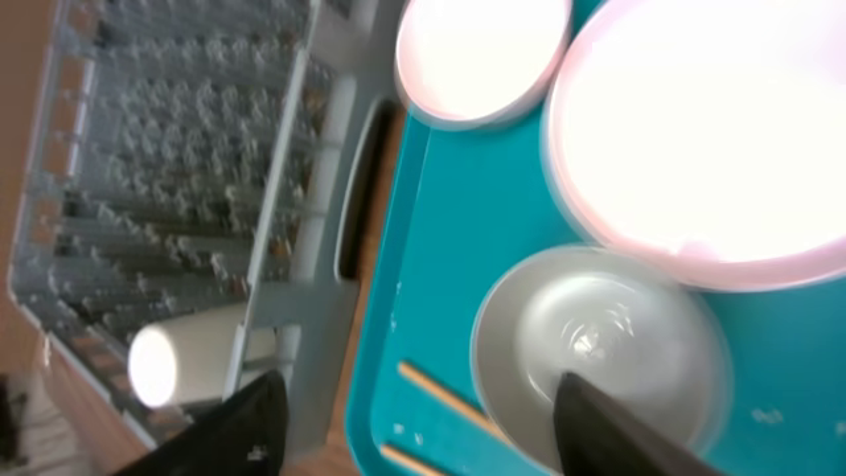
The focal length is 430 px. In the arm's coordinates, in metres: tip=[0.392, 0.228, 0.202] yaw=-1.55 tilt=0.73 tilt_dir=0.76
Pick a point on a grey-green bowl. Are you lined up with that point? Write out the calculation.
Grey-green bowl: at (608, 345)
Going straight down, the gripper lands at: (586, 319)
Offset right in the picture ≈ 0.013 m
Offset up in the picture ≈ -0.014 m
Picture right, in the arm's axes = (cos(yaw), sin(yaw)) = (cos(-1.55), sin(-1.55)) = (0.021, -1.000)
Picture up, in the arm's axes = (-sin(yaw), cos(yaw)) = (1.000, 0.021)
Move = offset right × picture right + offset up × picture up = 0.013 × (0.021, -1.000) + (-0.014) × (1.000, 0.021) = (-0.014, -0.013) m
New position = tip + move = (0.392, 0.228) + (-0.014, -0.013) = (0.378, 0.215) m
Length of the move = √((-0.014)² + (-0.013)²) = 0.019 m
Lined up (within 0.02 m)? 0.019 < 0.02, so yes
